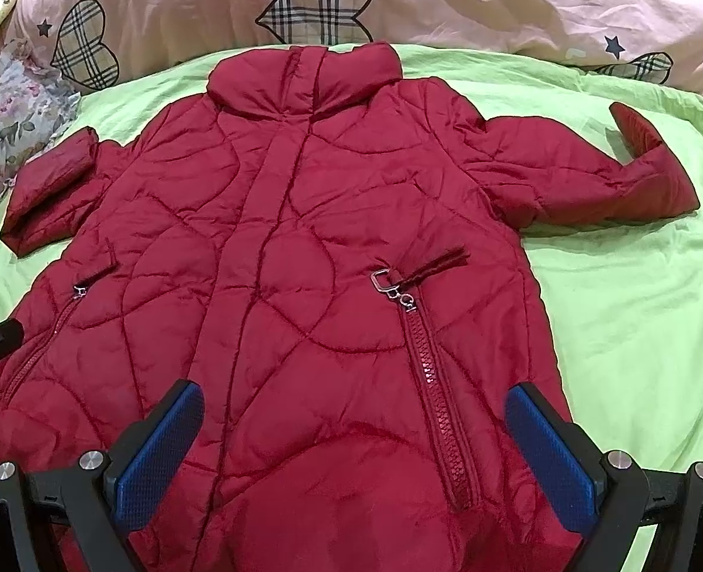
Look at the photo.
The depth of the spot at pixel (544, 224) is 27.8 centimeters.
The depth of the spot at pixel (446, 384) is 18.3 centimeters.
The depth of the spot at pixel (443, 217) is 26.4 centimeters.
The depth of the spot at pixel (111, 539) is 4.3 centimeters.
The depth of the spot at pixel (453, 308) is 21.1 centimeters.
